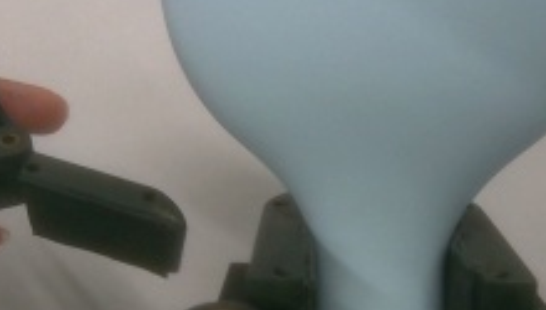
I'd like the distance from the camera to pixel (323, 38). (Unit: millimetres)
72 mm
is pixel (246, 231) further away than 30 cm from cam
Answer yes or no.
no
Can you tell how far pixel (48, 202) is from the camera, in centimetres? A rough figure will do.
13 cm
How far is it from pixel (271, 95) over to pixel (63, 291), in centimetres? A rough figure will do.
17 cm
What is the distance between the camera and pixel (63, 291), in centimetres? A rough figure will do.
21 cm
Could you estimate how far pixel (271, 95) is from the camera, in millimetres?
77 mm
